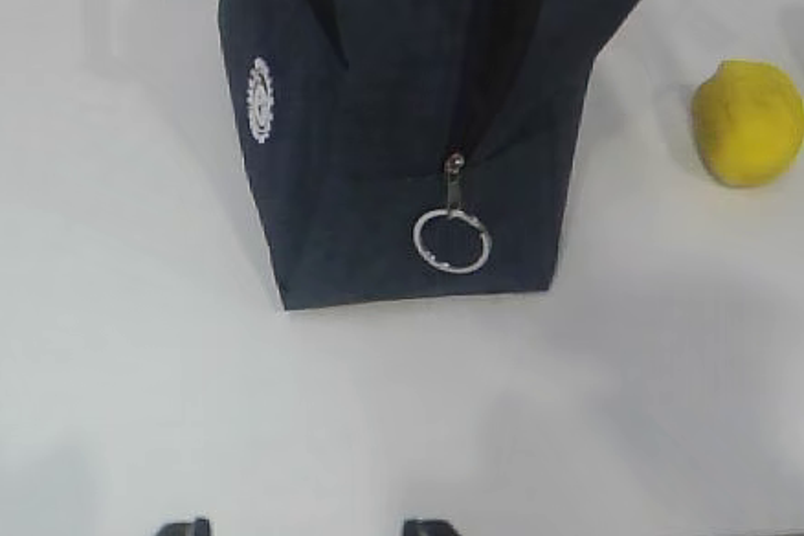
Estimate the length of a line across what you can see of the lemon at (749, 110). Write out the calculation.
True span ≈ 6.2 cm
Opposite edges: (749, 61), (749, 186)
Span in the image = 186 − 61 = 125 px
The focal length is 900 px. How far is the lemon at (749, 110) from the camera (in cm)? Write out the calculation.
Distance from the camera = focal length × true span / span in the image = 900 × 6.2 / 125 = 44.6 cm
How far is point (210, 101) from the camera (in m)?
0.49
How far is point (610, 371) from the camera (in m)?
0.39
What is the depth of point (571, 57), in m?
0.31
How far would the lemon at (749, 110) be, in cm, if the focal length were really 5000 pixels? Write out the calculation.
Distance from the camera = focal length × true span / span in the image = 5000 × 6.2 / 125 = 248.0 cm
